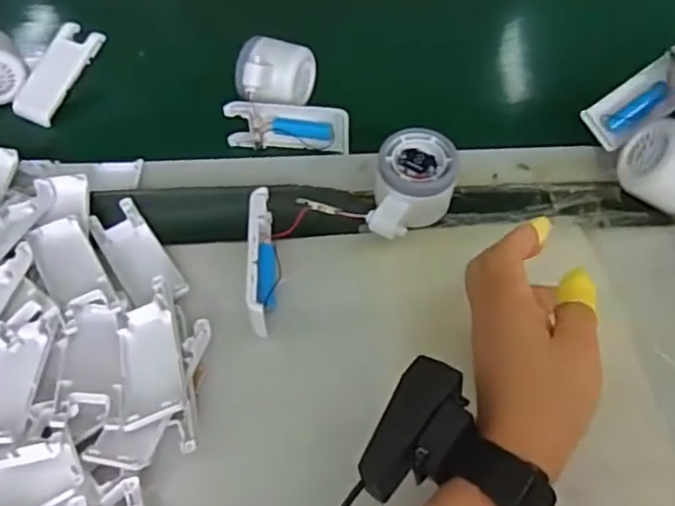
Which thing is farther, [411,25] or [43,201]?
[411,25]

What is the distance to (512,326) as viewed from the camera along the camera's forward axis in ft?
1.075

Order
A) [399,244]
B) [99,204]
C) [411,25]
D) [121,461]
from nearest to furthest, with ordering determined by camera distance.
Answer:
[121,461] < [399,244] < [99,204] < [411,25]

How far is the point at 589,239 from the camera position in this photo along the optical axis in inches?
18.41

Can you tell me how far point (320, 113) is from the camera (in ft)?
1.738

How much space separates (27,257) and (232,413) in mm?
181

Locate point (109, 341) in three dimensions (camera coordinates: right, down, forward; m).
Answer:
(-0.150, 0.058, 0.419)

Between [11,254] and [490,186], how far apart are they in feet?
1.183

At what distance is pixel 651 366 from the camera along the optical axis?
1.373 feet

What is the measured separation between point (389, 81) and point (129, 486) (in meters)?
0.678

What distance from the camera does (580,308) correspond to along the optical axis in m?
0.329

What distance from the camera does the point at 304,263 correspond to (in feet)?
1.502

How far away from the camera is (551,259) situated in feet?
1.516

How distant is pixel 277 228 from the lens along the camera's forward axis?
498mm

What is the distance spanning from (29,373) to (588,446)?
35.1 centimetres

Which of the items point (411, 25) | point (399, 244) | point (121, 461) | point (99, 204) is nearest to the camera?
point (121, 461)

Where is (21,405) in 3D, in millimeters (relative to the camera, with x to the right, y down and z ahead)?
(-194, 93, 393)

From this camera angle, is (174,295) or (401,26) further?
(401,26)

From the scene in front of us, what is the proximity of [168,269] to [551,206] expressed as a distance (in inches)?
11.68

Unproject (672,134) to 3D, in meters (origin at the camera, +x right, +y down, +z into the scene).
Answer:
(0.235, -0.083, 0.447)

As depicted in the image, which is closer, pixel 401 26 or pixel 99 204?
pixel 99 204

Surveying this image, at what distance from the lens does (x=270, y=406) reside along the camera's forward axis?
422mm

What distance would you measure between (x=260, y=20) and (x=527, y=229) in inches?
24.43
